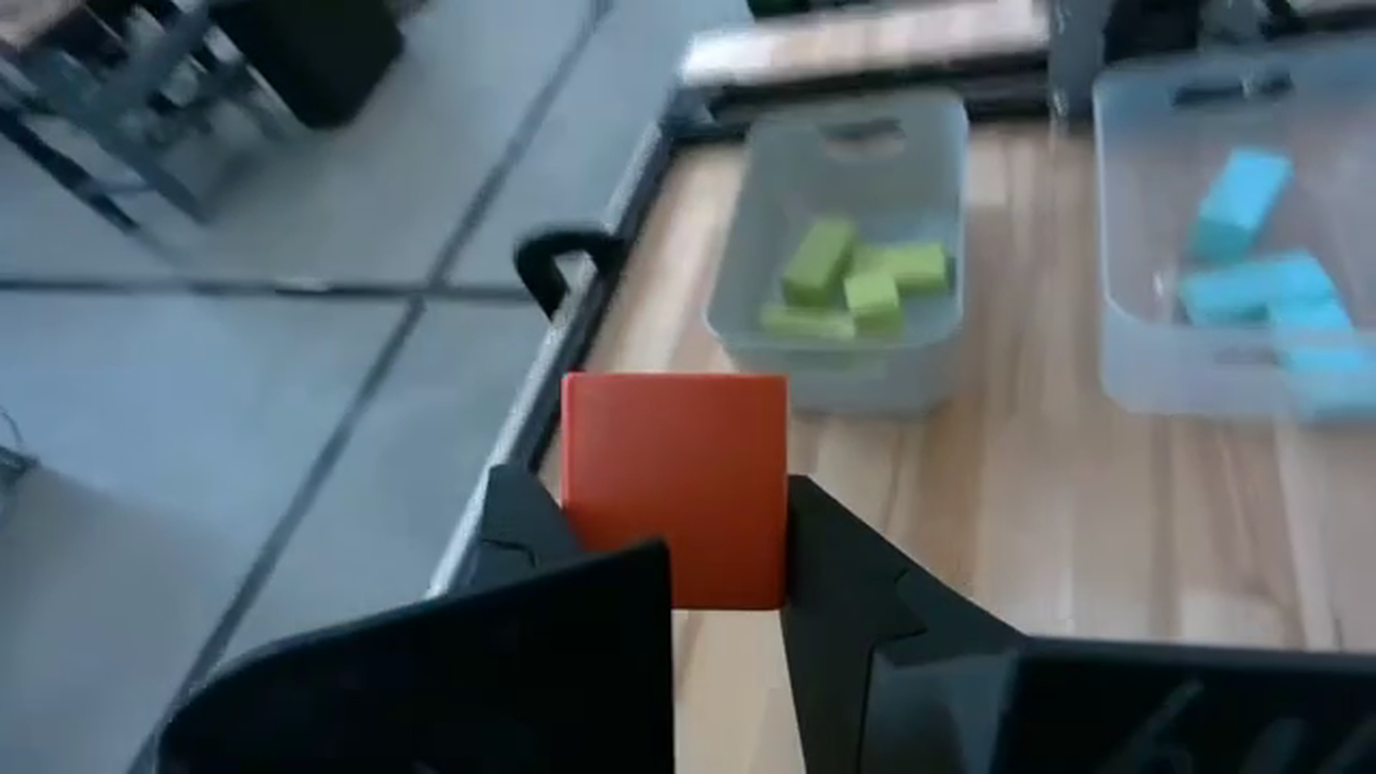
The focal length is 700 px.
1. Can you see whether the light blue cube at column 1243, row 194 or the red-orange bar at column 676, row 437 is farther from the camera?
light blue cube
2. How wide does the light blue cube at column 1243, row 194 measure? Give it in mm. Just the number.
33
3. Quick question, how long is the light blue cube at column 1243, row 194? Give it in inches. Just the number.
2.7
